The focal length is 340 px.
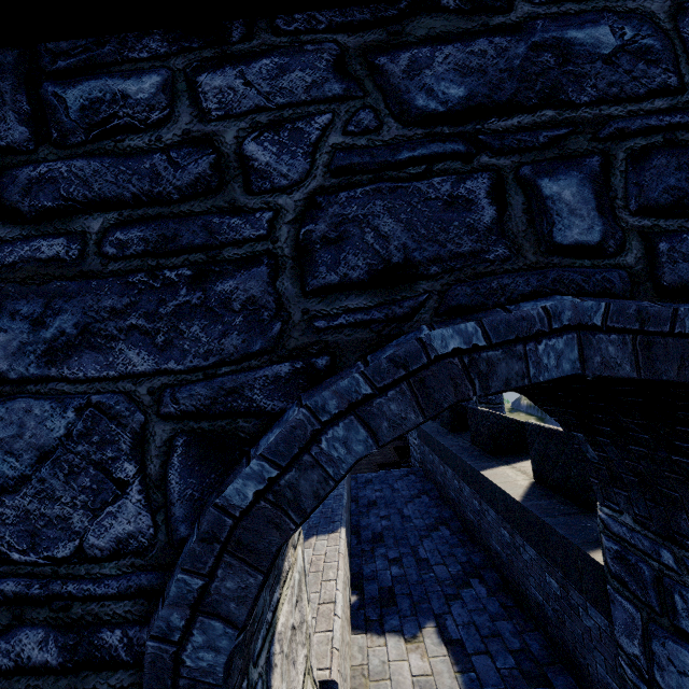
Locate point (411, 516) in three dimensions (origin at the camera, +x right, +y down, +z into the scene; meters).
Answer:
(1.73, 4.40, 8.84)

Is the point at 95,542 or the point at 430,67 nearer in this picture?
the point at 95,542

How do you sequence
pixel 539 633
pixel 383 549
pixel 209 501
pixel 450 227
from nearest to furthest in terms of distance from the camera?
pixel 209 501 < pixel 450 227 < pixel 539 633 < pixel 383 549

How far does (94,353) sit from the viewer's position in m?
1.42

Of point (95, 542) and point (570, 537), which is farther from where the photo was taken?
point (570, 537)

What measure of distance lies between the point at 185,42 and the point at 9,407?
174 cm

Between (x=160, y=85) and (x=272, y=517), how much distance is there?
6.14 ft

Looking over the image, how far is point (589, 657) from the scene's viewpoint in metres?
3.70

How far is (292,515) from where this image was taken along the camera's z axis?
125 centimetres

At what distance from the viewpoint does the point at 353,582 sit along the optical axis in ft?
20.7

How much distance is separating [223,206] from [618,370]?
168 cm

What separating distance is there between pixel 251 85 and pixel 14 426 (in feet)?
5.72

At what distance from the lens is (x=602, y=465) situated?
304 centimetres

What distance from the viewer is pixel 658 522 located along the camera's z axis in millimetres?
2584

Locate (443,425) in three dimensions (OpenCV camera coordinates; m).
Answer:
(3.27, 2.70, 11.45)

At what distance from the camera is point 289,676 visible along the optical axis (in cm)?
220

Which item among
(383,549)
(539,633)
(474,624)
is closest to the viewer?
(539,633)

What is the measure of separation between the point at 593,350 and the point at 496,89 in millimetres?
1168

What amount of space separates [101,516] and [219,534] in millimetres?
517

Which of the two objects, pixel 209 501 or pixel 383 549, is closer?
pixel 209 501

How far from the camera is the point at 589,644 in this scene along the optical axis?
368cm

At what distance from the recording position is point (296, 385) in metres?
1.39

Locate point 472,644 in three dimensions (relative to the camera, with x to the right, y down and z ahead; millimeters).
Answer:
(1713, 4025, 4625)
